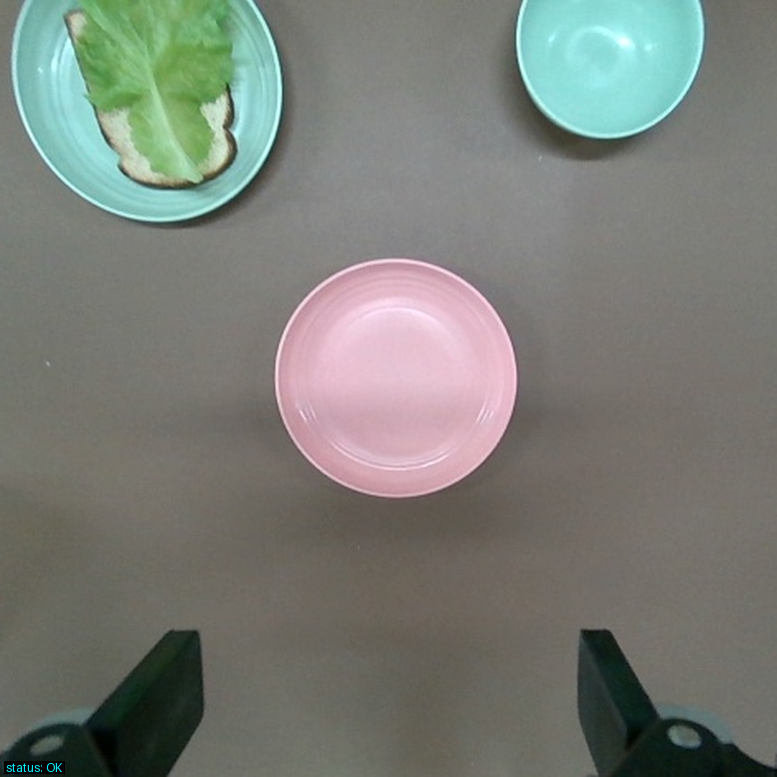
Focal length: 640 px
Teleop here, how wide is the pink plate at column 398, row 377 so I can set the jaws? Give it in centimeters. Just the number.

19.9

